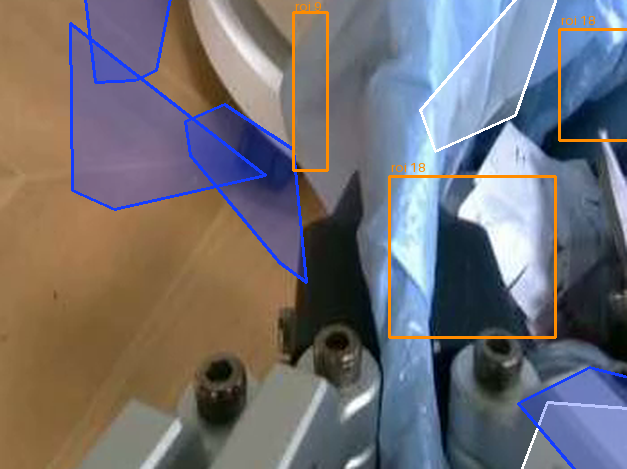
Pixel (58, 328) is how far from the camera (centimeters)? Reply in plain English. The z-distance from the camera to pixel (58, 328) is 44.1 centimetres.
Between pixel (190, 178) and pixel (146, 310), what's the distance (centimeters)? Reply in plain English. The straight-line distance between pixel (190, 178) and pixel (146, 310) is 9.8 centimetres.
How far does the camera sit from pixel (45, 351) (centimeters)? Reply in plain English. The estimated depth of pixel (45, 351) from the camera is 43.3 centimetres.
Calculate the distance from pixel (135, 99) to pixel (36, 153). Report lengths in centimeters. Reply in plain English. From pixel (135, 99) to pixel (36, 153) it is 8.9 centimetres.
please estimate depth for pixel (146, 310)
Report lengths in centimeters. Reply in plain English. The scene depth at pixel (146, 310) is 46.1 centimetres.
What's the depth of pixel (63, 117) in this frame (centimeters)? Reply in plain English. The estimated depth of pixel (63, 117) from the camera is 50.1 centimetres.
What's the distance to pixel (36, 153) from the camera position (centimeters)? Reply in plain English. In this image, the depth of pixel (36, 153) is roughly 48.4 centimetres.
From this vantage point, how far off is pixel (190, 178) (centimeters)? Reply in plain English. Pixel (190, 178) is at a depth of 50.9 centimetres.
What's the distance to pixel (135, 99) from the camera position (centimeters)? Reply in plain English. Seen from the camera, pixel (135, 99) lies at a depth of 52.4 centimetres.
